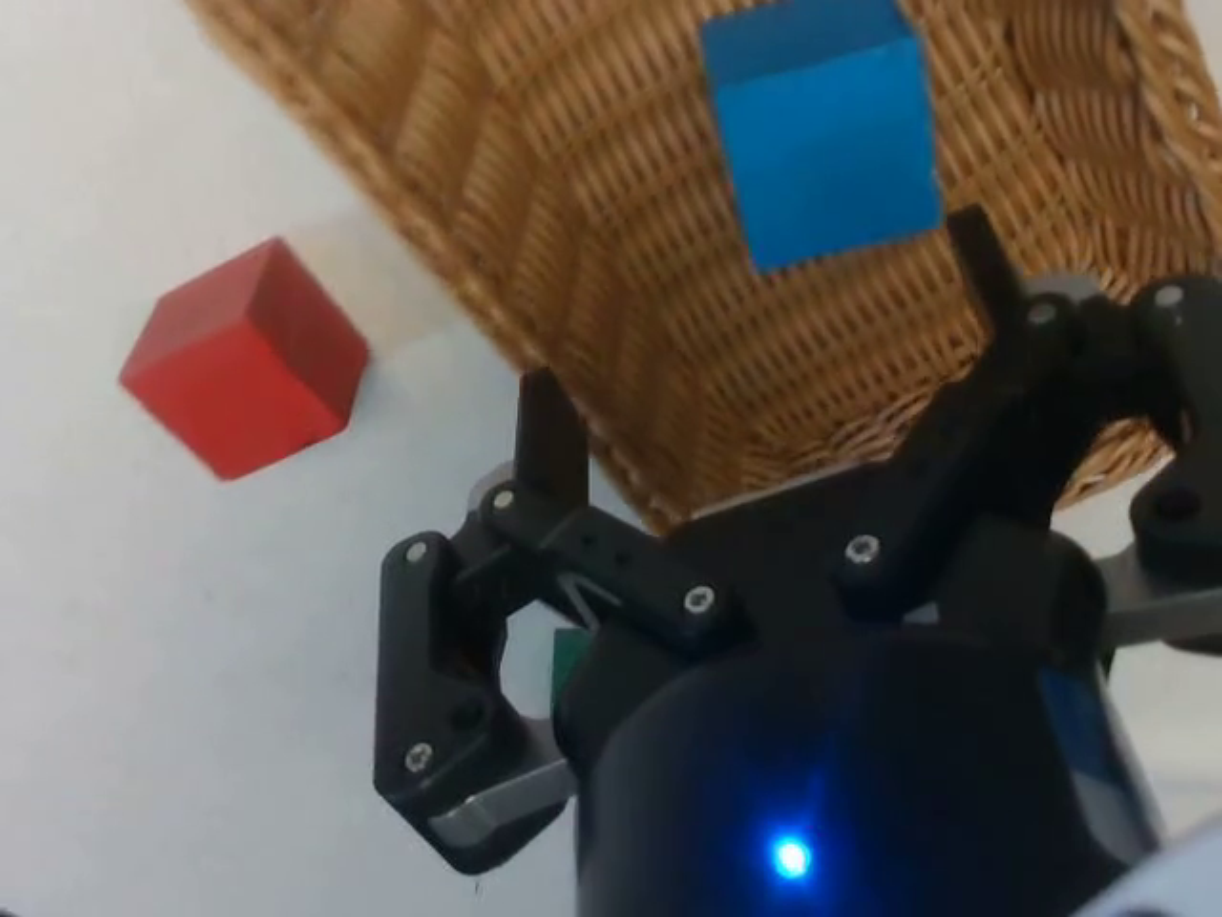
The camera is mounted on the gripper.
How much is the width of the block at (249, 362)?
2.6 inches or so.
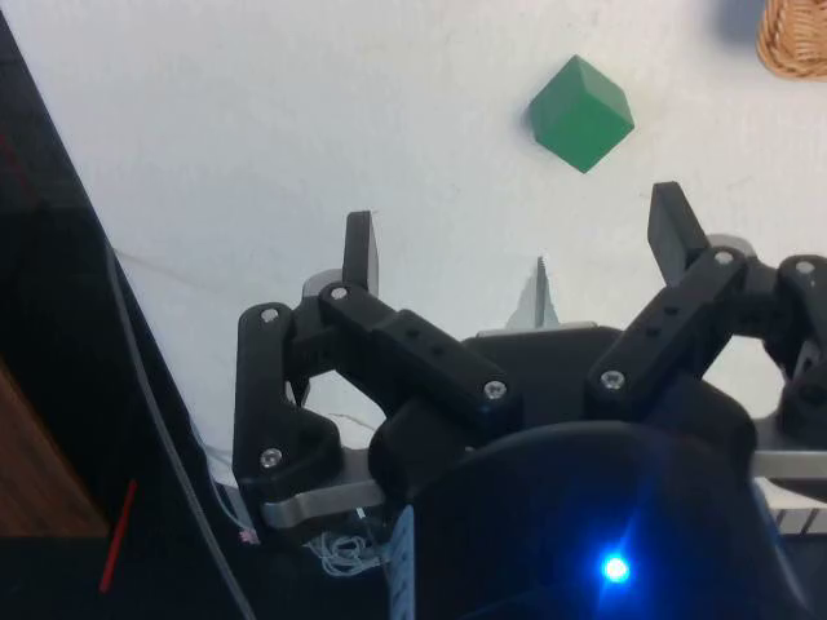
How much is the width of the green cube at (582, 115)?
2.6 inches or so.
